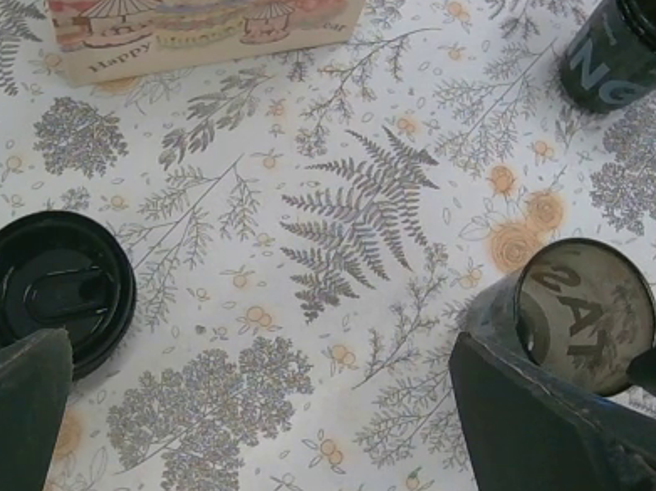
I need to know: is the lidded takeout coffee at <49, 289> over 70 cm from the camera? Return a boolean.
False
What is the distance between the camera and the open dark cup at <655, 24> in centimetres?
47.0 cm
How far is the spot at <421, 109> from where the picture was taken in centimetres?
50.3 cm
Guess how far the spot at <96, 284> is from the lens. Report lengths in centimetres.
35.5 cm
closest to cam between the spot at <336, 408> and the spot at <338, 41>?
The spot at <336, 408>
